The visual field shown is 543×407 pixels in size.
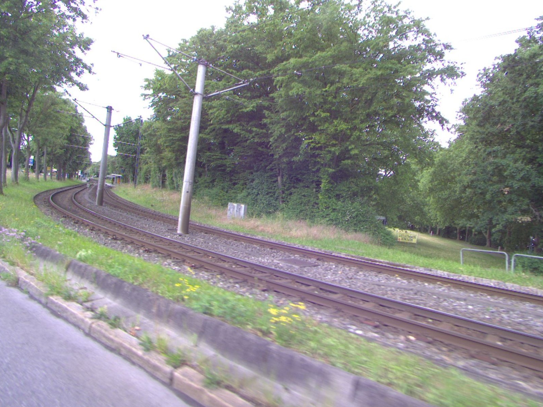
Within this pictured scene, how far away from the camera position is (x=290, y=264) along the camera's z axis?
28.9 feet

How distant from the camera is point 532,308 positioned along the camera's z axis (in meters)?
6.33

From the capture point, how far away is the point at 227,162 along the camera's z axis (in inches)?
1016

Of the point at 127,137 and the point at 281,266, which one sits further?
the point at 127,137

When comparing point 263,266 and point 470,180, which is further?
point 470,180

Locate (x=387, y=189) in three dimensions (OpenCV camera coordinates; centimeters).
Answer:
(673, -81, 1919)

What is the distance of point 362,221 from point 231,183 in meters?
11.8

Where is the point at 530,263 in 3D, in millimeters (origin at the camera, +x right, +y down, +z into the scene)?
(12756, 2818, 15833)

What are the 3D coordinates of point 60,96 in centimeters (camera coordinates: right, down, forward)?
(-2354, -1146, 3898)

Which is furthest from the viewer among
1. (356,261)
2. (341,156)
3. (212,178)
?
(212,178)

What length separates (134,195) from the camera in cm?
4003

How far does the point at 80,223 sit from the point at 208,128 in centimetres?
1574

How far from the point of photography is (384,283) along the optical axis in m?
7.59

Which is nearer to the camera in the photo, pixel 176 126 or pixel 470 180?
pixel 470 180

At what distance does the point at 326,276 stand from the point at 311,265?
97cm

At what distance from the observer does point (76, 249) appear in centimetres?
601

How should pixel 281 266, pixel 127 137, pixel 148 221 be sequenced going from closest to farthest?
1. pixel 281 266
2. pixel 148 221
3. pixel 127 137

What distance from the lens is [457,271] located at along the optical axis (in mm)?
10641

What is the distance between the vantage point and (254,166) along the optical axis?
24554 mm

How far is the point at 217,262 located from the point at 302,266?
2.21 m

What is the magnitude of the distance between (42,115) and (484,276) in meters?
43.7

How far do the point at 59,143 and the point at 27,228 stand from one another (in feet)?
199

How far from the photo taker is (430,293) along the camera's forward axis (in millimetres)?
6715
